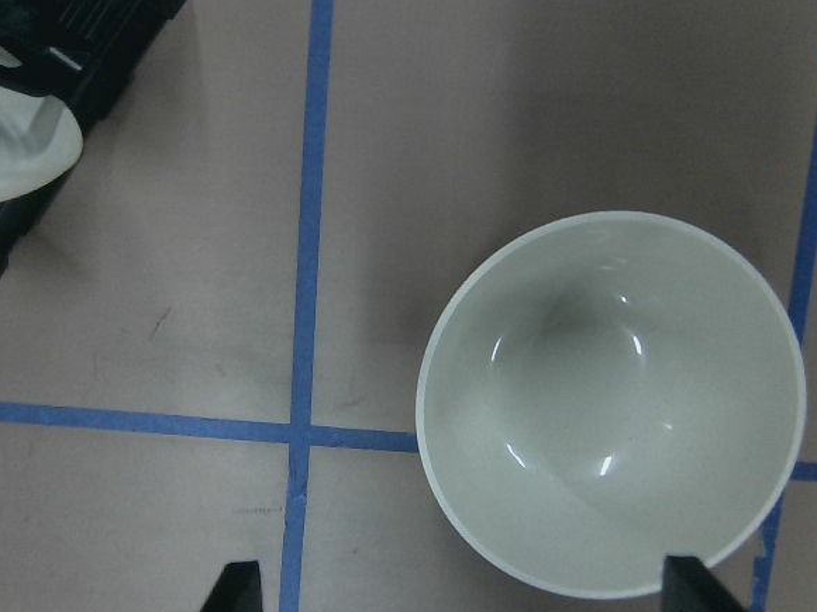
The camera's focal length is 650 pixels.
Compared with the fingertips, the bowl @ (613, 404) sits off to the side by 0.077 meters to the right.
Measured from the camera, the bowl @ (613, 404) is 0.281 meters away.
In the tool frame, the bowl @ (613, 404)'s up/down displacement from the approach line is 0.016 meters up.
